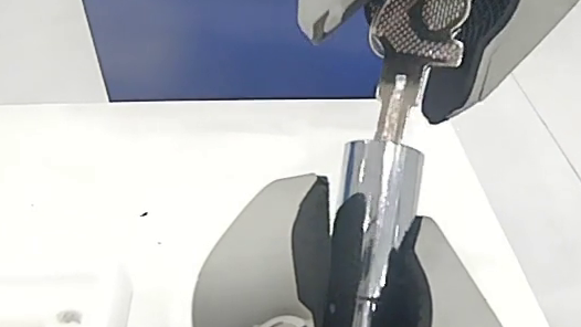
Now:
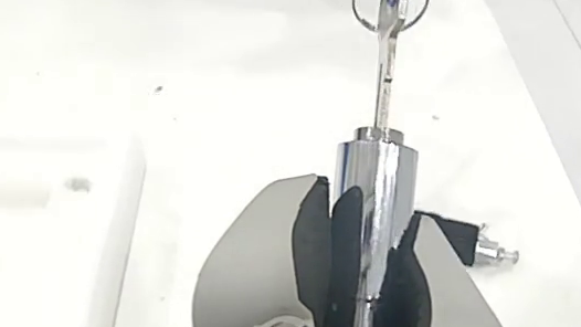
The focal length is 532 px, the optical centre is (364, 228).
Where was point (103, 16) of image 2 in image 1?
[92, 146]
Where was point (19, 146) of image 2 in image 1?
[14, 281]
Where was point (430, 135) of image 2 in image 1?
hidden
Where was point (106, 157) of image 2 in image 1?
[95, 289]
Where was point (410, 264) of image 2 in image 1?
on the gripper
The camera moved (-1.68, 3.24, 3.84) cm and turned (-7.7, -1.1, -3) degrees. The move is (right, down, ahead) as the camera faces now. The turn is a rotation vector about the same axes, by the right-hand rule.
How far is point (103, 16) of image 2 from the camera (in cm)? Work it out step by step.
Match in image 1: (92, 146)
Lens distortion: too large to triangulate
Estimated depth ≈ 52.4 cm
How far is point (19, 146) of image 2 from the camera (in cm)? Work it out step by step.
Match in image 1: (14, 281)
Lens distortion: too large to triangulate
Estimated depth ≈ 37.7 cm
